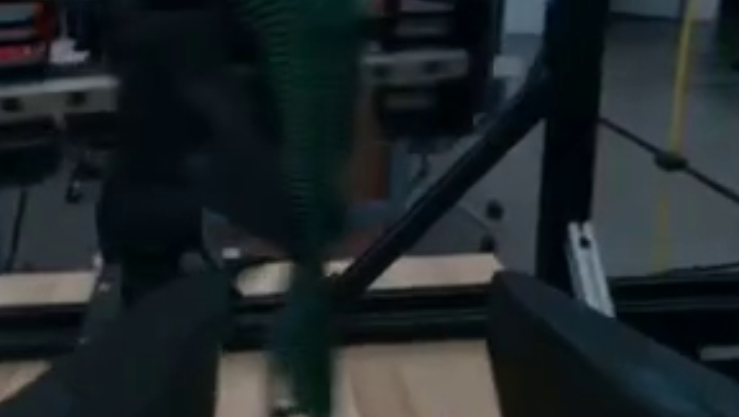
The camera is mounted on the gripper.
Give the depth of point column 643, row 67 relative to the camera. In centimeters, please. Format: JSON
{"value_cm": 520.0}
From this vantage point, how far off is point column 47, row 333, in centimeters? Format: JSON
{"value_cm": 72.9}
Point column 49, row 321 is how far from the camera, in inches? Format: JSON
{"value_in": 29.7}
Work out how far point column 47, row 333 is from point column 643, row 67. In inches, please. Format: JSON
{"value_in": 195.9}
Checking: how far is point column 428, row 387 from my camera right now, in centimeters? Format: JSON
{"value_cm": 70.0}
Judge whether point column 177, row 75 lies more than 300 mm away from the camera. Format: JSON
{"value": false}
